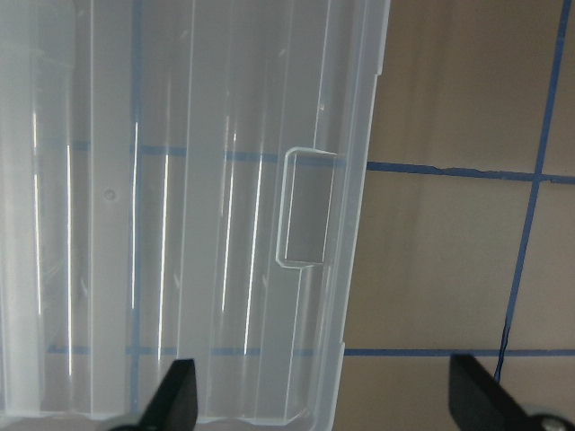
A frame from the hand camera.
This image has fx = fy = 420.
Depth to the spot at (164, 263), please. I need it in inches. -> 19.0
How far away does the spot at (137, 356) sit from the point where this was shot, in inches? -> 19.8
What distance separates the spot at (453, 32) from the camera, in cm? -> 46.4
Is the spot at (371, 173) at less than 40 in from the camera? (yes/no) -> yes
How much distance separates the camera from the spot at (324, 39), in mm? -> 449
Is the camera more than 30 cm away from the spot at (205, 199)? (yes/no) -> yes
